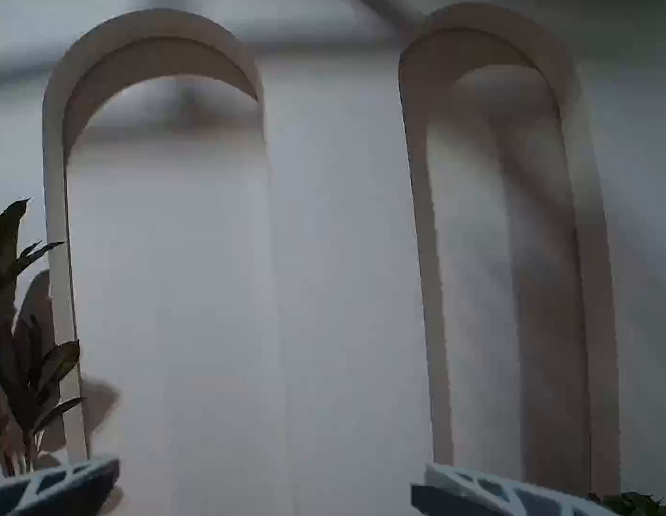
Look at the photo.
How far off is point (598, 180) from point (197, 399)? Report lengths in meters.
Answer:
About 1.79 meters.
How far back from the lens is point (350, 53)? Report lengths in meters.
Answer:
About 1.77 meters.
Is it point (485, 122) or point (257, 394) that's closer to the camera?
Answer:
Point (257, 394).
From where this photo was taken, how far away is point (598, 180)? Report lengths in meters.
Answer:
About 1.88 meters.
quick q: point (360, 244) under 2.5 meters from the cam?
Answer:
Yes.
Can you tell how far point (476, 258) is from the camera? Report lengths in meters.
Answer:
About 1.94 meters.
